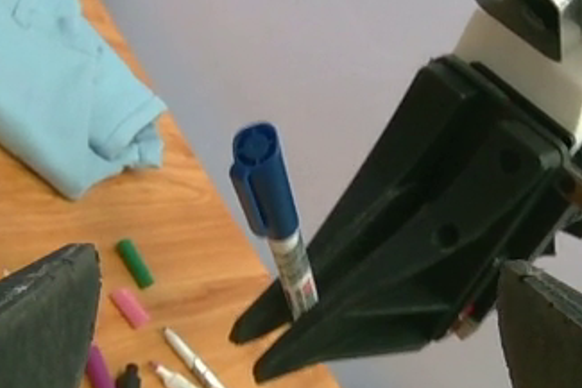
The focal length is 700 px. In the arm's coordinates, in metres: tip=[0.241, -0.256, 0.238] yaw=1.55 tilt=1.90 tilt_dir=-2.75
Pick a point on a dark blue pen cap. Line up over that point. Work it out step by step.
Dark blue pen cap: at (258, 174)
Where the gripper would land: below the picture
Gap right in the picture ≈ -0.016 m
Gap up in the picture ≈ 0.024 m
Picture right, in the arm's axes = (cos(yaw), sin(yaw)) = (cos(1.55), sin(1.55)) = (0.021, 1.000)
Picture up, in the arm's axes = (-sin(yaw), cos(yaw)) = (-1.000, 0.021)
Move = gap right × picture right + gap up × picture up = -0.016 × (0.021, 1.000) + 0.024 × (-1.000, 0.021) = (-0.024, -0.015) m
New position = tip + move = (0.241, -0.256) + (-0.024, -0.015) = (0.217, -0.271) m
Distance to move = √((-0.024)² + (-0.015)²) = 0.028 m
Lined up already (within 0.02 m)? 0.028 ≥ 0.02, so no
